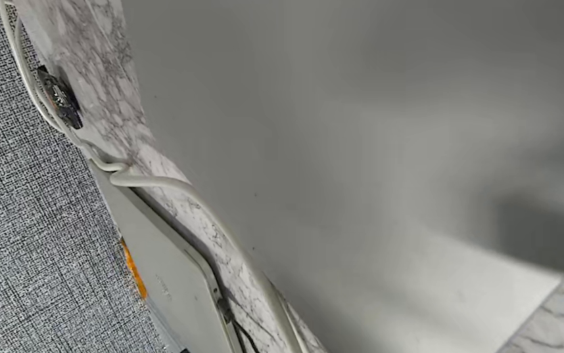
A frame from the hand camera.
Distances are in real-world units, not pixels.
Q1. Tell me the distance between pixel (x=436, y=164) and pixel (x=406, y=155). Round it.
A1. It comes to 1 cm.

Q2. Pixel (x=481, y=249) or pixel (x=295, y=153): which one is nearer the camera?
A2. I'd say pixel (x=481, y=249).

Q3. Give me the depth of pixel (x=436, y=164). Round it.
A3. Maybe 10 cm.

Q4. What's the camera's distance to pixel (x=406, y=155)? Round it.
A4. That's 11 cm.

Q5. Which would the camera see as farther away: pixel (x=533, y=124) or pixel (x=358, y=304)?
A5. Pixel (x=358, y=304) lies farther out.

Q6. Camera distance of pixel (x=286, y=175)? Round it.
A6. Approximately 17 cm.

